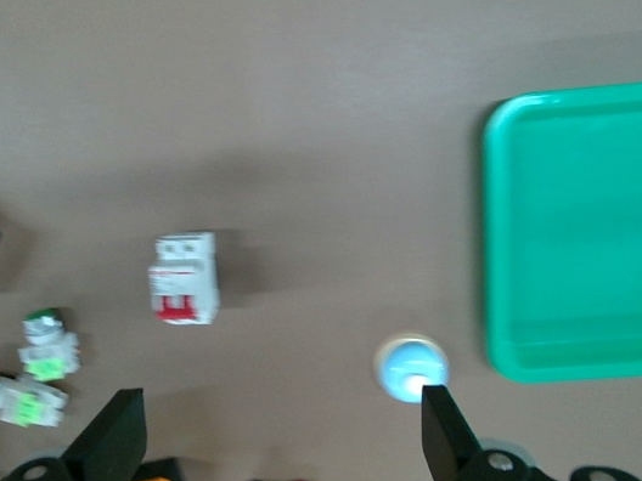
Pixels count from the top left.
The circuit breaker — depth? 38.7 centimetres
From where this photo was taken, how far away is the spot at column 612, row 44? 39.8 centimetres
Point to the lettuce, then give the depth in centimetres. The camera can't see the lettuce from here.
